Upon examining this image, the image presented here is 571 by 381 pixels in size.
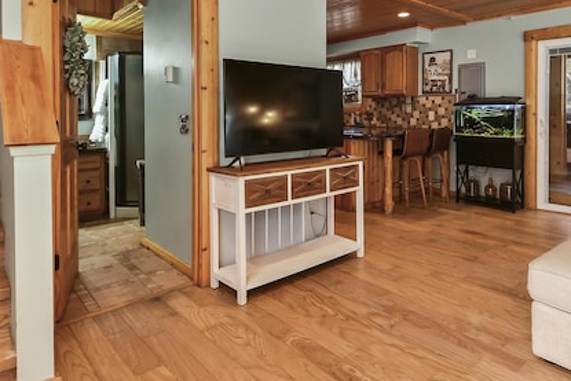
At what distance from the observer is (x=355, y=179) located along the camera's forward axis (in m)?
3.22

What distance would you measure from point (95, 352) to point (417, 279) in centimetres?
195

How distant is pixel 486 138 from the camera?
4754 mm

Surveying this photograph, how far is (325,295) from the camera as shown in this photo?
107 inches

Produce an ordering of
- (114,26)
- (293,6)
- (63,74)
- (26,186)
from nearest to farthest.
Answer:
(26,186), (63,74), (293,6), (114,26)

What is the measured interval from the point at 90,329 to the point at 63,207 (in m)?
0.72

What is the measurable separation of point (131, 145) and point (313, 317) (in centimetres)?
325

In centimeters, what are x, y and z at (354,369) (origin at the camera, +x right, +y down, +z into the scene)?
(32, 80, 192)

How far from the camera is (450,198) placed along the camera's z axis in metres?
5.47

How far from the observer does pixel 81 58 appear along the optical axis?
2626 mm

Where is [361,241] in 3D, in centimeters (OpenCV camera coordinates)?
(62, 40, 333)

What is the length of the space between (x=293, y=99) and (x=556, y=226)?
307cm

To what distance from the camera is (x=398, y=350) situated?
2.05m

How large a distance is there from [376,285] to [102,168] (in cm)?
347

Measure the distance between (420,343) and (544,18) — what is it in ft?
14.1

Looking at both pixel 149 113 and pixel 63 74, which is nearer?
pixel 63 74

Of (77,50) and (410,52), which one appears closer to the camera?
(77,50)

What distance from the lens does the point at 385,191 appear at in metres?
4.83

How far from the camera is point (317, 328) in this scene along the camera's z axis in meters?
2.31

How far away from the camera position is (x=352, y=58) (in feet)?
21.8

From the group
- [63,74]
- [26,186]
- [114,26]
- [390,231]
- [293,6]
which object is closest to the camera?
[26,186]

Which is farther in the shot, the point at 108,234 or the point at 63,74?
the point at 108,234

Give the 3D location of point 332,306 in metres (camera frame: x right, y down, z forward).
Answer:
(0.29, 0.69, 2.56)
